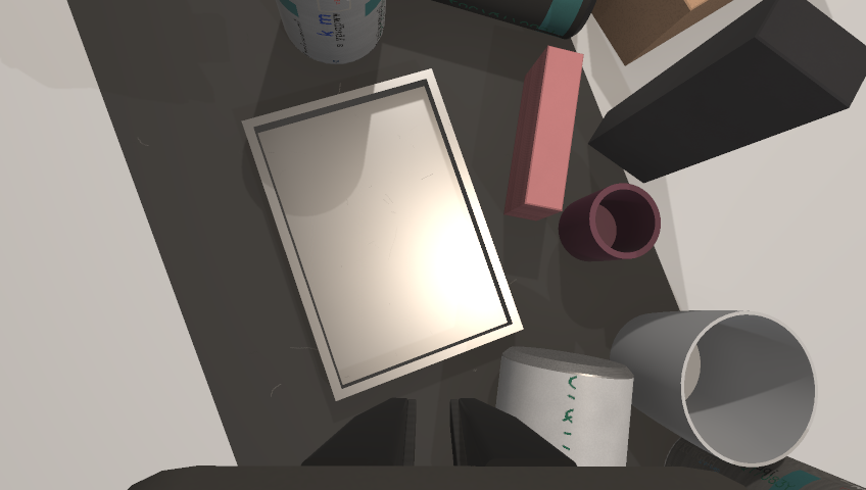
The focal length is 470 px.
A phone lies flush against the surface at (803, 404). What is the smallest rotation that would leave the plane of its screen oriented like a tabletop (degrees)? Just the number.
89
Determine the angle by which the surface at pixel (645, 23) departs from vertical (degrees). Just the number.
0
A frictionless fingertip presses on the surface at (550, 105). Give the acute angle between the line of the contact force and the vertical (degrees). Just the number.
0
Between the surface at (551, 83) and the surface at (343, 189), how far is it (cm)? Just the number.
14.3
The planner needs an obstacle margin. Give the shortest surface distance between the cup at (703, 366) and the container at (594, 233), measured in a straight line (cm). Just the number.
4.1
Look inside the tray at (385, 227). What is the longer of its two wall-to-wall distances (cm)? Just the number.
16.5
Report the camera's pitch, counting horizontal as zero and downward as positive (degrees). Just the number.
81
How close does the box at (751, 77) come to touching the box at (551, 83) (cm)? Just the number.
2.9
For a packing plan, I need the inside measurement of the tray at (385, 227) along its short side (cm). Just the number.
11.1
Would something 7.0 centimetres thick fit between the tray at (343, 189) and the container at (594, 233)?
No
